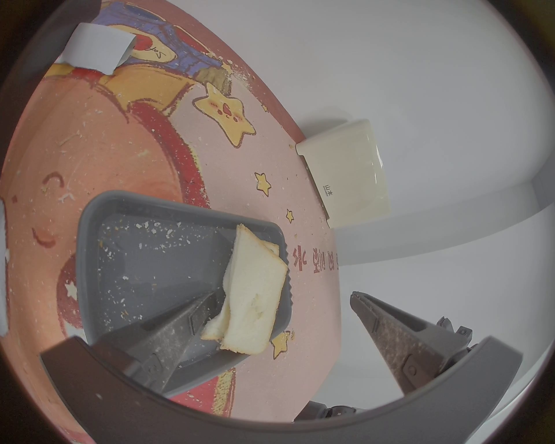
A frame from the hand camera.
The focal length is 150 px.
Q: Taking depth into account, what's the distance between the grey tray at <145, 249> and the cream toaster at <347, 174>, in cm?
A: Around 33.3 cm.
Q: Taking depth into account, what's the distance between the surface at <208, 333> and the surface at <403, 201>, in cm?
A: Around 106.5 cm.
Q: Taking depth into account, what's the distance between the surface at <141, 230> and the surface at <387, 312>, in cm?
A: Around 13.9 cm.
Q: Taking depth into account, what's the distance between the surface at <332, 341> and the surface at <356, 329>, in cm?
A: Around 66.2 cm.
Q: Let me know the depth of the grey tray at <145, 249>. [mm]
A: The depth is 64 mm.
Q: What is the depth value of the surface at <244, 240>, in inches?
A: That's 4.0 in.
